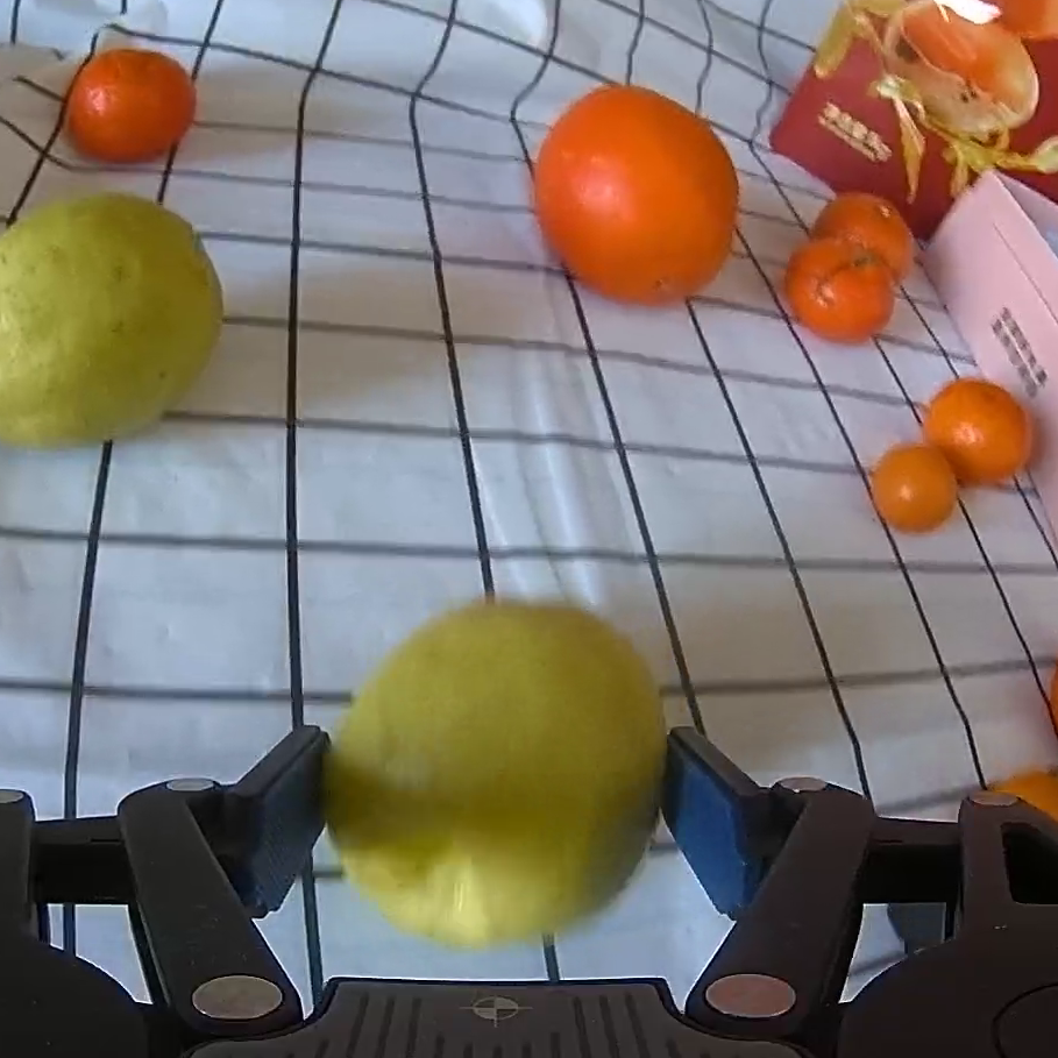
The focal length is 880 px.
**Question:** I'm wondering whether the yellow lemon located at (497, 774) is less wide than 10 centimetres. Answer yes or no.
**Answer:** yes

**Question:** Checking: how far is the yellow lemon located at (497, 774) from my camera right now?
**Answer:** 12.0 centimetres from the camera.

